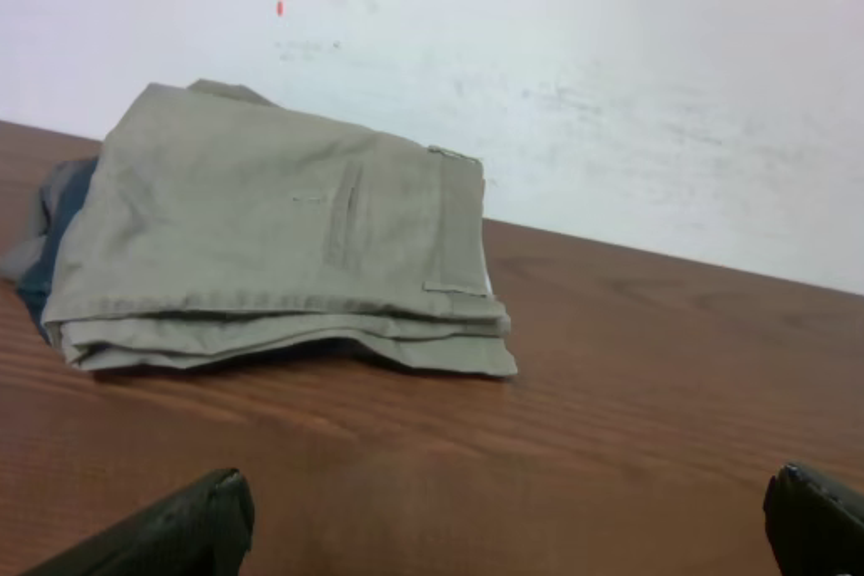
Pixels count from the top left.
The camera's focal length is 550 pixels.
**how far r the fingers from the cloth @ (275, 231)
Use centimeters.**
29.5 centimeters.

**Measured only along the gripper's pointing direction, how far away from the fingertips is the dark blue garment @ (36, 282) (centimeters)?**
21.8 centimeters.

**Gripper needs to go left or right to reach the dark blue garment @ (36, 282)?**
Left.

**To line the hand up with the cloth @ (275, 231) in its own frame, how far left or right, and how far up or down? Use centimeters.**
Left by 14.8 centimeters, then down by 3.7 centimeters.

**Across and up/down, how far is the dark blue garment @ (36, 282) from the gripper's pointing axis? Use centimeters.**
Left by 27.9 centimeters, then down by 5.6 centimeters.

